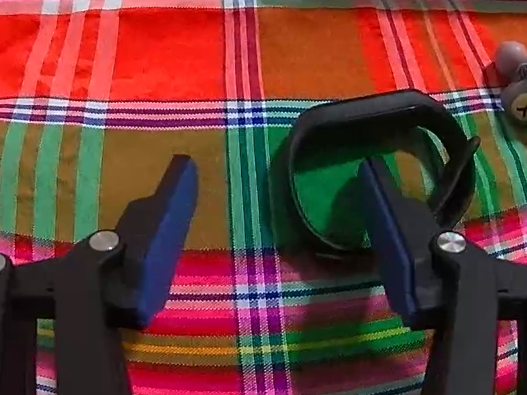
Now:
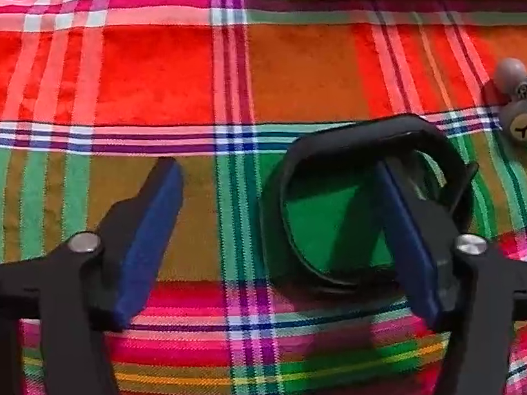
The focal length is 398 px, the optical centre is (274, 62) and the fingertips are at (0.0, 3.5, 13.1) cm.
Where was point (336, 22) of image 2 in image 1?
[342, 6]
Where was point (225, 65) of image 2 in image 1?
[235, 45]
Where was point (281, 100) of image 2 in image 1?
[289, 77]
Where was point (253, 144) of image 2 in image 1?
[262, 118]
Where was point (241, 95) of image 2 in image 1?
[251, 72]
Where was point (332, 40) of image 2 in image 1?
[339, 23]
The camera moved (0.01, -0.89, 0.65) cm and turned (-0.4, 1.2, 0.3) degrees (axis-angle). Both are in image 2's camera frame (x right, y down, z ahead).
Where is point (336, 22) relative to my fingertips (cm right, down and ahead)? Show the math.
In image 1: (342, 6)
Lens distortion: small
With the camera's turn undone = (342, 6) rotated by (0.4, -1.2, -0.3) degrees = (333, 3)
Parallax in y = 3 - 22 = -19 px
Pixels from centre = 3 - 62 = -59 px
Depth = (focal length * move down - pixels from centre * move ahead) / parallax = (398 * (-0.89) - (-59) * 0.65) / (-19) = (-354.22 - (-38.35)) / (-19) = -315.87 / (-19) = 16.6 cm
Right of the camera = (x - centre x) * depth / focal length = (336 - 274) * 16.6 / 398 = 2.6 cm
Down from the camera = (y - centre y) * depth / focal length = (22 - 62) * 16.6 / 398 = -1.7 cm
From the fingertips = (right, down, depth) - fingertips = (2.6, -1.7, 16.6) - (0.0, 3.5, 13.1) = (2.6, -5.2, 3.5) cm
Between the fingers? no
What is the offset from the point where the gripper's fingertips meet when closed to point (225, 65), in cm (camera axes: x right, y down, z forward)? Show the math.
In image 1: (235, 45)
Lens distortion: small
With the camera's turn undone = (235, 45) rotated by (0.4, -1.2, -0.3) degrees = (226, 42)
Parallax in y = 42 - 65 = -23 px
Pixels from centre = 42 - 62 = -20 px
Depth = (focal length * move down - pixels from centre * move ahead) / parallax = (398 * (-0.89) - (-20) * 0.65) / (-23) = (-354.22 - (-13)) / (-23) = -341.22 / (-23) = 14.8 cm
Right of the camera = (x - centre x) * depth / focal length = (225 - 274) * 14.8 / 398 = -1.8 cm
Down from the camera = (y - centre y) * depth / focal length = (65 - 62) * 14.8 / 398 = 0.1 cm
From the fingertips = (right, down, depth) - fingertips = (-1.8, 0.1, 14.8) - (0.0, 3.5, 13.1) = (-1.8, -3.4, 1.7) cm
Between the fingers? no
